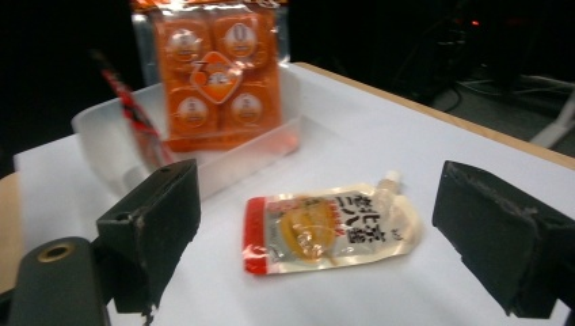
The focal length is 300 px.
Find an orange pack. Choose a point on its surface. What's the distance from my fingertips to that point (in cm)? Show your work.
Where the fingertips would meet: at (310, 179), depth ≈ 11.2 cm
Orange pack: at (216, 37), depth ≈ 34.5 cm
Ahead = object depth - fingertip depth = 34.5 - 11.2 = 23.3 cm
Right of the fingertips ≈ -9.2 cm
Down from the fingertips ≈ -15.3 cm
Straight-line distance = √(ahead² + right² + down²) = √(23.3² + (-9.2)² + (-15.3)²) = 29.4 cm
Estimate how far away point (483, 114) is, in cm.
151.5
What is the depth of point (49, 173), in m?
0.402
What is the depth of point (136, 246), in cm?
6.5
